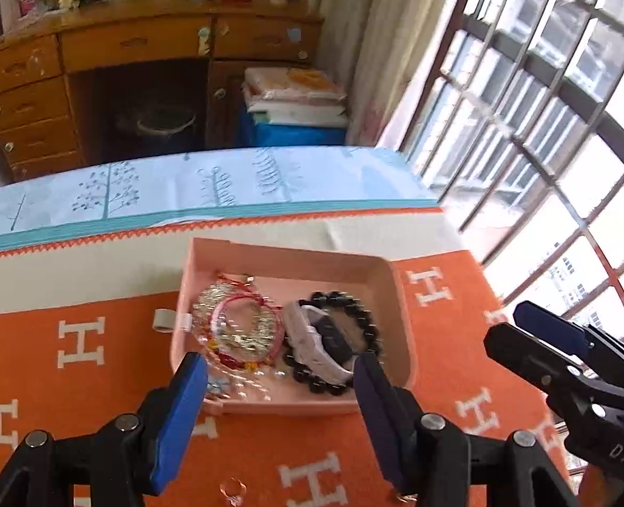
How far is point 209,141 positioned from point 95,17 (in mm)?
646

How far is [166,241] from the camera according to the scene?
0.299 m

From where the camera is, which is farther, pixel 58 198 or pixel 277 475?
pixel 58 198

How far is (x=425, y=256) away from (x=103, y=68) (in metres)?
1.072

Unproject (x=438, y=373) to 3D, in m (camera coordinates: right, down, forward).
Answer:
(0.123, 0.111, 0.280)

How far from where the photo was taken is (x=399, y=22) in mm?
566

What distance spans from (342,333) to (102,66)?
1.059 m

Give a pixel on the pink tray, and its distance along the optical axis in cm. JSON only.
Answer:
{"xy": [400, 329], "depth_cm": 25.5}

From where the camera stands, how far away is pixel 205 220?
0.327m

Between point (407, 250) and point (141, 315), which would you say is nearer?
point (141, 315)

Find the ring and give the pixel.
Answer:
[232, 489]

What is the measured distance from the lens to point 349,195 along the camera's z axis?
0.403 metres

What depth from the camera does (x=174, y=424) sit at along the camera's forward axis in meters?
0.076

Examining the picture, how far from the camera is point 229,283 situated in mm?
278

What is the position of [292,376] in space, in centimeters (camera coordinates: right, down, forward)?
(-1.5, 9.7, 24.5)

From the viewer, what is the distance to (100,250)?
27.3 centimetres

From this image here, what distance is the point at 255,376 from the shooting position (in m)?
0.238

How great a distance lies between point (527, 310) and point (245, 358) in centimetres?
20.7

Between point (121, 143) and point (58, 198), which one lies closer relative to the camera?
point (58, 198)
